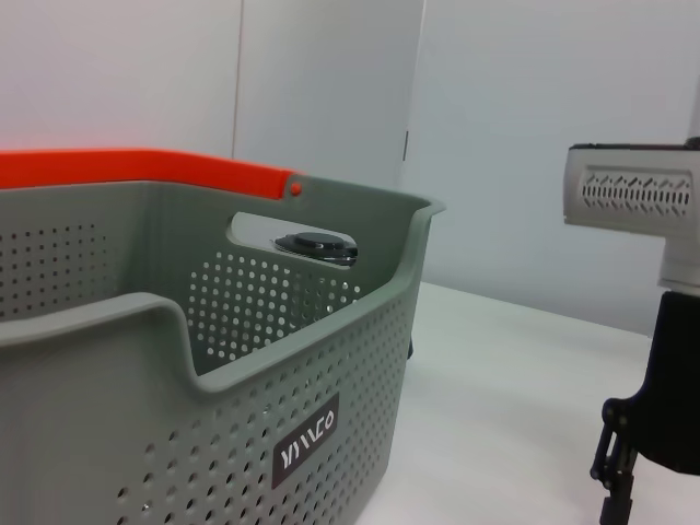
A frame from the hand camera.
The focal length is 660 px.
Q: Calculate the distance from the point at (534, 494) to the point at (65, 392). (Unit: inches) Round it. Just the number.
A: 15
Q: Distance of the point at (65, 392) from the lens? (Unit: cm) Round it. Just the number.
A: 17
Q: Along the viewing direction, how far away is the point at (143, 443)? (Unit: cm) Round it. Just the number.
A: 20
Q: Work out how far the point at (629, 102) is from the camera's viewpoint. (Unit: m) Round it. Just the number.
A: 0.85
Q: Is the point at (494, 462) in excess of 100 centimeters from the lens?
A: no
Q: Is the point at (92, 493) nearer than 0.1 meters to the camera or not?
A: no
